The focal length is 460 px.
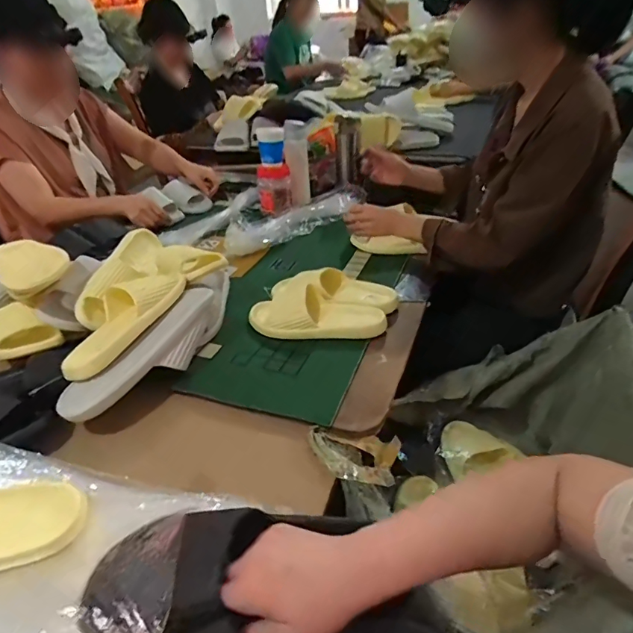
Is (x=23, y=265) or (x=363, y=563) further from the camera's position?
(x=23, y=265)

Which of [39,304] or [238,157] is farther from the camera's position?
[238,157]

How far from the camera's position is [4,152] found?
4.049 ft

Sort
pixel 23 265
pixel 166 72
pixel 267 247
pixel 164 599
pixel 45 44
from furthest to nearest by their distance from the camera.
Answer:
pixel 166 72, pixel 45 44, pixel 267 247, pixel 23 265, pixel 164 599

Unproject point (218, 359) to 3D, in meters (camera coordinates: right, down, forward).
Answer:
(-0.161, 0.070, 0.752)

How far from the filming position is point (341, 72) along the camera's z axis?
2640 millimetres

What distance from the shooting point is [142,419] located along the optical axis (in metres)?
0.681

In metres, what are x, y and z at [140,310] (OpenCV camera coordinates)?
(-0.272, -0.009, 0.710)

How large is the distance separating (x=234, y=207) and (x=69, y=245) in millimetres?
471

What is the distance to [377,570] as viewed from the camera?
35.2cm

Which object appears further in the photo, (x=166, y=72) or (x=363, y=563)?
(x=166, y=72)

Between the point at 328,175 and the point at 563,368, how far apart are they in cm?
89.9

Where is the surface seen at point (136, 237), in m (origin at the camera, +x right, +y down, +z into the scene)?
(-0.357, -0.156, 0.909)

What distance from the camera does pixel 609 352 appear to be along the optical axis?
0.800 metres

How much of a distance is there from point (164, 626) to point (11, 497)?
266 millimetres

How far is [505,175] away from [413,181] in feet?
0.897

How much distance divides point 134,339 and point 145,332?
0.020 m

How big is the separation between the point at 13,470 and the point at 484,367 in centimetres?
81.5

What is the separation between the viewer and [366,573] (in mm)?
351

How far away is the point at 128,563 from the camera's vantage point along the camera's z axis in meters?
0.383

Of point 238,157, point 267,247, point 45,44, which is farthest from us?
point 238,157

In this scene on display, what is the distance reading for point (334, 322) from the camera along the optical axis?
80.1cm

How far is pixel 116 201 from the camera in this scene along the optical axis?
1.200 m
